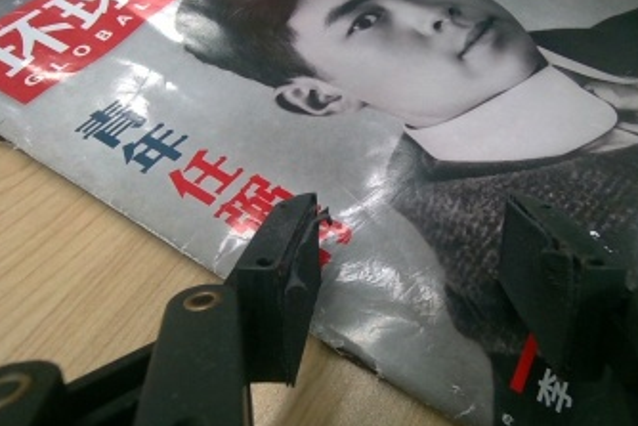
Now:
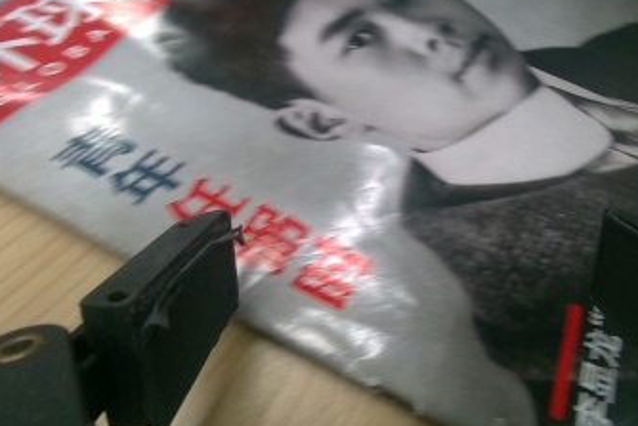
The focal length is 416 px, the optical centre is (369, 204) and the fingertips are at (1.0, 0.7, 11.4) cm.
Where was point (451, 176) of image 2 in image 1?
[442, 153]
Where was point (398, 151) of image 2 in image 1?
[390, 127]
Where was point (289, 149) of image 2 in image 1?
[285, 124]
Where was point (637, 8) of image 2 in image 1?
out of view
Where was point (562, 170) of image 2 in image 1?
[558, 151]
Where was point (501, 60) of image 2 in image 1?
[507, 39]
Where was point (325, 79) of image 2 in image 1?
[327, 58]
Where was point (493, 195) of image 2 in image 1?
[483, 172]
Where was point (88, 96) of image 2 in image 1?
[111, 75]
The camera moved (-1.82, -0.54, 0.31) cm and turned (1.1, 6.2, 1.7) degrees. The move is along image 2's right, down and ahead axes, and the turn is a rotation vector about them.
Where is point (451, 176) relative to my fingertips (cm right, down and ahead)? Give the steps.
Match in image 1: (442, 153)
Lens distortion: small
Corrected for the turn = (442, 153) rotated by (-1.1, -6.2, -1.7) degrees = (395, 160)
Parallax in x = 395 − 451 = -56 px
Pixels from centre = 395 − 369 = 26 px
Depth = (focal length × move right − pixels from centre × move ahead) ÷ parallax = (416 × (-1.82) − 26 × 0.31) ÷ (-56) = (-757.12 − 8.06) ÷ (-56) = -765.18 ÷ (-56) = 13.7 cm
Right of the camera = (x − centre x) × depth ÷ focal length = (451 − 369) × 13.7 ÷ 416 = 2.7 cm
Down from the camera = (y − centre y) × depth ÷ focal length = (176 − 204) × 13.7 ÷ 416 = -0.9 cm
Offset = (right, down, depth) − fingertips = (2.7, -0.9, 13.7) − (1.0, 0.7, 11.4) = (1.7, -1.6, 2.3) cm
Between the fingers? no
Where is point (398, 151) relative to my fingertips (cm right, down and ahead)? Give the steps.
Match in image 1: (390, 127)
Lens distortion: small
Corrected for the turn = (390, 127) rotated by (-1.1, -6.2, -1.7) degrees = (343, 135)
Parallax in x = 343 − 398 = -55 px
Pixels from centre = 343 − 369 = -26 px
Depth = (focal length × move right − pixels from centre × move ahead) ÷ parallax = (416 × (-1.82) − (-26) × 0.31) ÷ (-55) = (-757.12 − (-8.06)) ÷ (-55) = -749.06 ÷ (-55) = 13.6 cm
Right of the camera = (x − centre x) × depth ÷ focal length = (398 − 369) × 13.6 ÷ 416 = 0.9 cm
Down from the camera = (y − centre y) × depth ÷ focal length = (151 − 204) × 13.6 ÷ 416 = -1.7 cm
Offset = (right, down, depth) − fingertips = (0.9, -1.7, 13.6) − (1.0, 0.7, 11.4) = (-0.1, -2.4, 2.2) cm
Between the fingers? no
